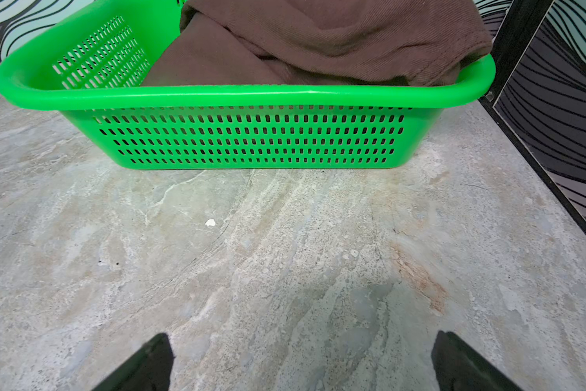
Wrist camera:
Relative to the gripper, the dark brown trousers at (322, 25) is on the right.
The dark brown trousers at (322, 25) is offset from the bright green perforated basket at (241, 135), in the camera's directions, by 6.5cm to the right, 8.5cm up and 0.4cm forward.
